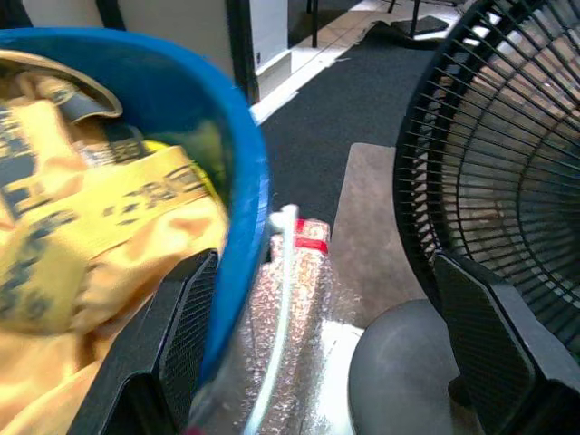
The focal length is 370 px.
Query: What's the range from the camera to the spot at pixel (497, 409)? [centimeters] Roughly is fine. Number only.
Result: 8
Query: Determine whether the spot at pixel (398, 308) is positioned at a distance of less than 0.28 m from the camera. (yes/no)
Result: no
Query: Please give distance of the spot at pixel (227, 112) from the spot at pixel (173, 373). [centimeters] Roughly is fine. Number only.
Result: 14
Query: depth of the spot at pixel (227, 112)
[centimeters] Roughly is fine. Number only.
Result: 19
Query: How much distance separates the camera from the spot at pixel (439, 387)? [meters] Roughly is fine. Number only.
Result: 0.53
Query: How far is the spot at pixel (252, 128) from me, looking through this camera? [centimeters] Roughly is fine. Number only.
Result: 18
